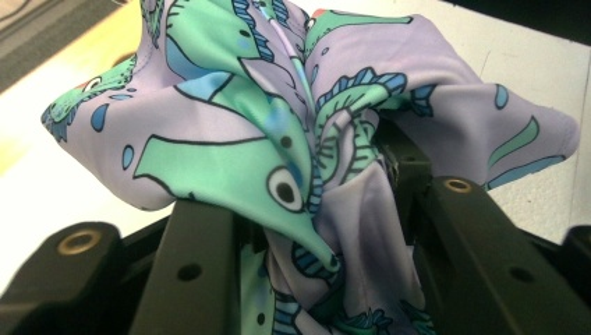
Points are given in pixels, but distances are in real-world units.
How far are point x=364, y=152 and point x=344, y=212 from each other? Reply in plain English.

The real-world distance between point x=364, y=152 and point x=344, y=212 is approximately 0.017m.

How much depth separates point x=133, y=272 from point x=485, y=127? Reply in plain English.

Measured from the camera, point x=485, y=127 sits behind point x=133, y=272 by 0.021m.

I want to know how far point x=430, y=193 is from point x=133, y=272. Reply in plain English.

A string stretched from point x=430, y=193 to point x=133, y=272 would measure 0.076m.

Quick check: how far is point x=300, y=173 from point x=225, y=117? Reply in plain English.

The distance separating point x=300, y=173 and point x=225, y=117 is roughly 0.025m.

How far is point x=300, y=173 from me, looking through this camera? Reply in plain English.

In camera coordinates, point x=300, y=173 has a depth of 0.083m.

What depth would a depth sensor at the camera report for point x=225, y=117? Reply in plain English.

Point x=225, y=117 lies at roughly 0.080m from the camera.

